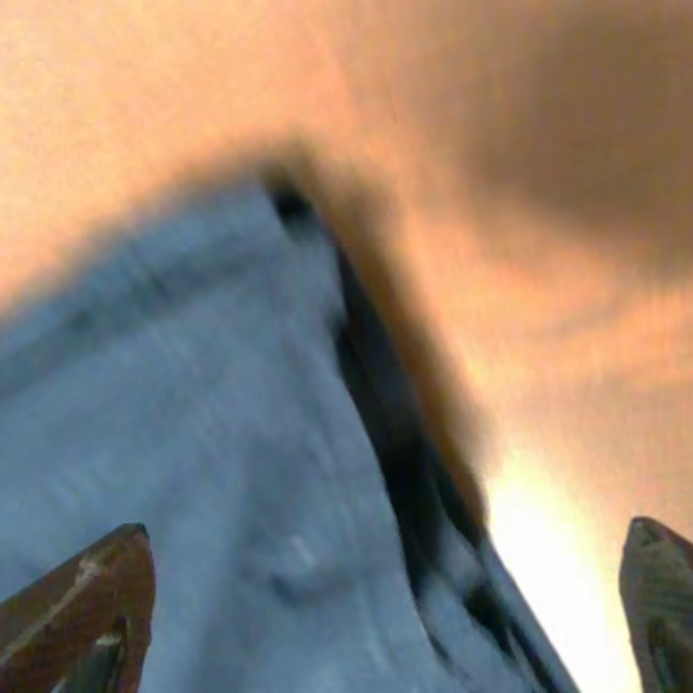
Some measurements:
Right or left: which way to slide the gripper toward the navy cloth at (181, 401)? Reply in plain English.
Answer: Relative to my fingers, the navy cloth at (181, 401) is on my left.
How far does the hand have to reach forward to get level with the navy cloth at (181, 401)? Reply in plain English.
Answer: The gripper's remaining advance to be level with the navy cloth at (181, 401) is 13.6 cm.
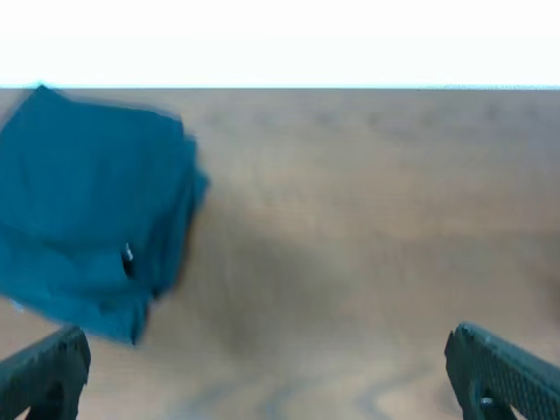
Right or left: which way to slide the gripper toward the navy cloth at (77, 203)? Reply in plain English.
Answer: Relative to my fingers, the navy cloth at (77, 203) is on my left.
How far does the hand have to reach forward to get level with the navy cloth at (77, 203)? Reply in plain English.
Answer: The gripper's remaining advance to be level with the navy cloth at (77, 203) is 33.7 cm.
